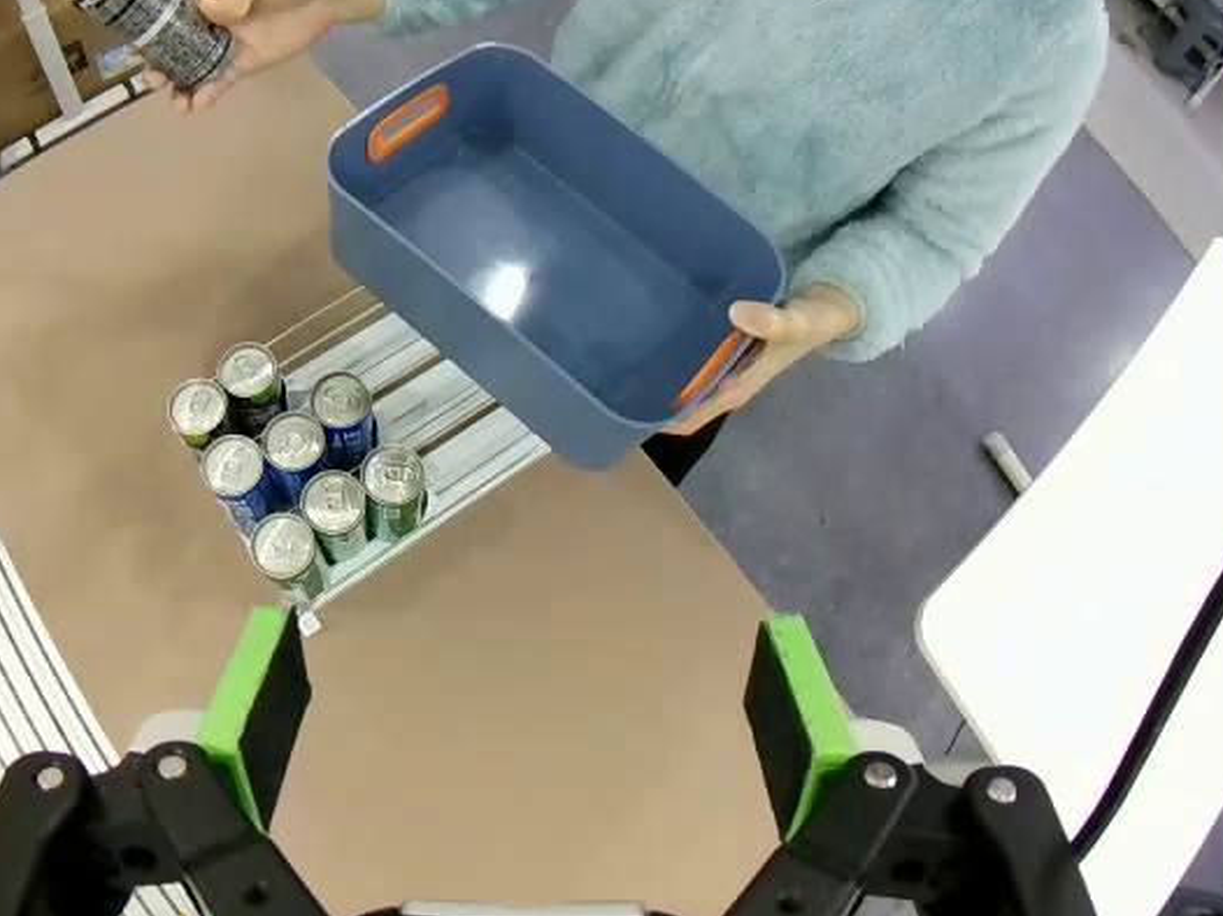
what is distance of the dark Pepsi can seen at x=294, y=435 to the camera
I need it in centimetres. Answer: 66.1 centimetres
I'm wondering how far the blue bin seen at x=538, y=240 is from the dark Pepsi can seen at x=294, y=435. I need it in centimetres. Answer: 25.1 centimetres
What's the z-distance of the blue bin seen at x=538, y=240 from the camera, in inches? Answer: 26.1 inches
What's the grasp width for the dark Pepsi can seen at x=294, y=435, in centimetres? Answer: 4.7 centimetres
